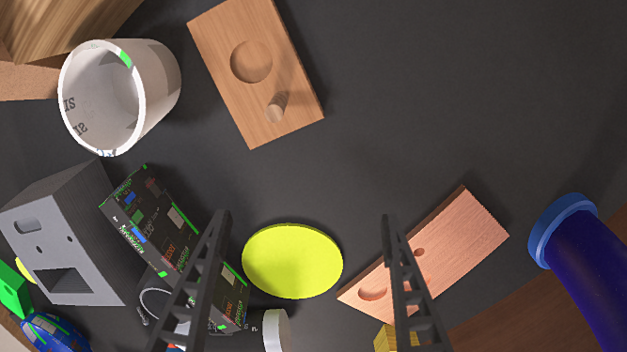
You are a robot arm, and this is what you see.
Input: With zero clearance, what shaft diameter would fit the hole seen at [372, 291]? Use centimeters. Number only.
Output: 3
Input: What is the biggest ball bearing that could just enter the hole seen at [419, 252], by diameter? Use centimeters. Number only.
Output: 1
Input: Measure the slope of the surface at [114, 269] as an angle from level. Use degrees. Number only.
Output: 90
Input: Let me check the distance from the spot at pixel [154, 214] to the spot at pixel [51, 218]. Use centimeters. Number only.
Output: 9
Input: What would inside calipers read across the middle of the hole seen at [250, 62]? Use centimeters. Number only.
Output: 3
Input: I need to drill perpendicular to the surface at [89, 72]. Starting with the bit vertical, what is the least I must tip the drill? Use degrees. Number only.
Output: 86
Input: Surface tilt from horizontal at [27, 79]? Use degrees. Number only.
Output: 90
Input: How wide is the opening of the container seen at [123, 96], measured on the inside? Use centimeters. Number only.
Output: 6
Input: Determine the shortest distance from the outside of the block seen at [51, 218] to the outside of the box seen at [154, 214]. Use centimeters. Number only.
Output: 3
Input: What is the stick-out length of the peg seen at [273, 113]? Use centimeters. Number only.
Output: 4
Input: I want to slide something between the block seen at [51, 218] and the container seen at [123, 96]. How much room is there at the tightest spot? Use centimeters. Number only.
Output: 5
